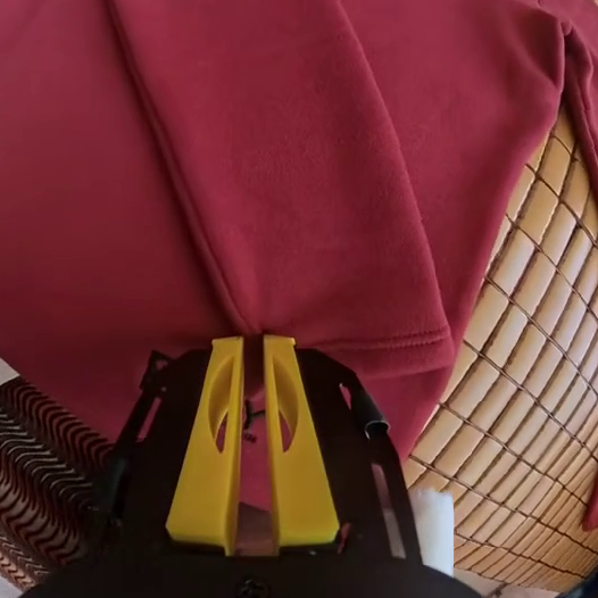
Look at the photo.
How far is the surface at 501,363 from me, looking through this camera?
About 0.183 m
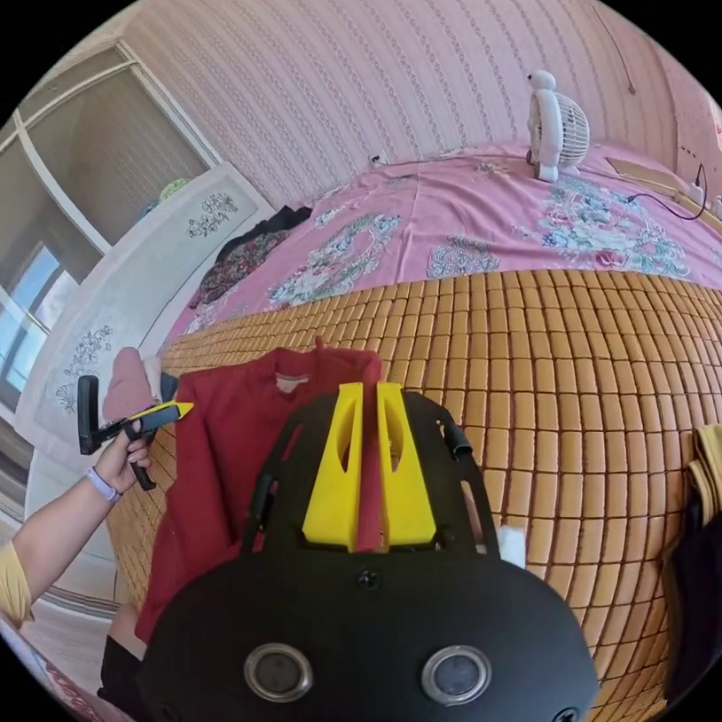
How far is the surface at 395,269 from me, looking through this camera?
About 0.429 m
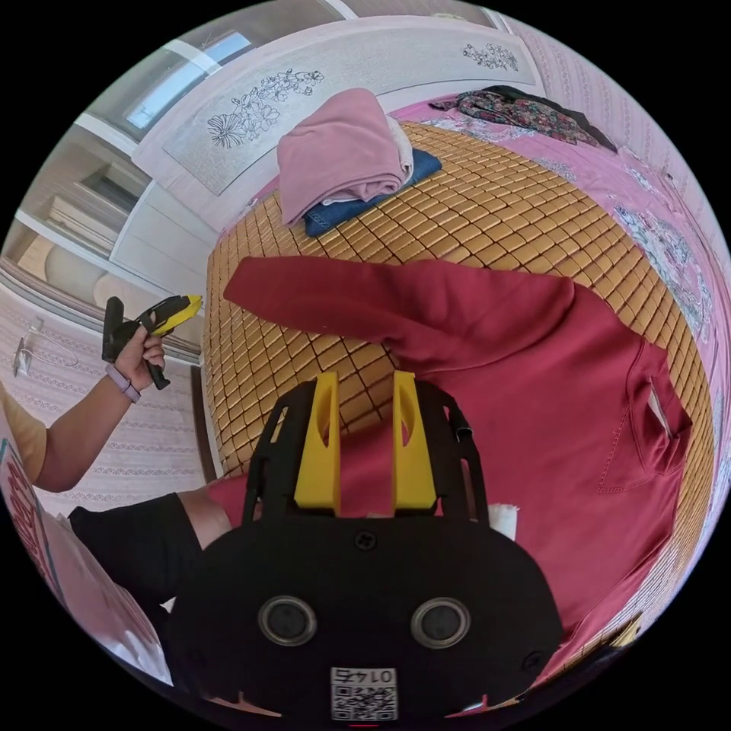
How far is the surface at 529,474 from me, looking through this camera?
About 0.152 m
